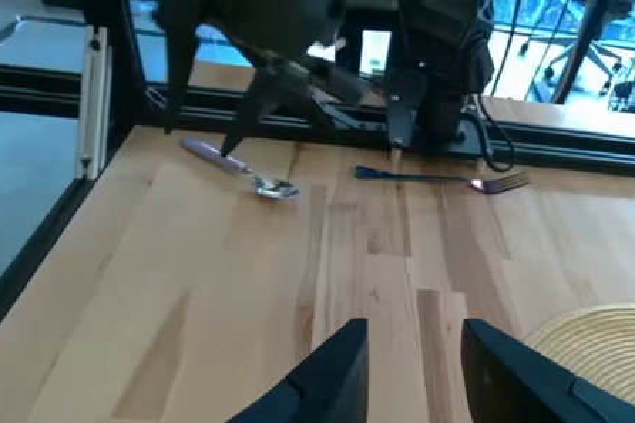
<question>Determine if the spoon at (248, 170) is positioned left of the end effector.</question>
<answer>Yes.</answer>
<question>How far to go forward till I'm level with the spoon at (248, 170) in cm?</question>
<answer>41.4</answer>
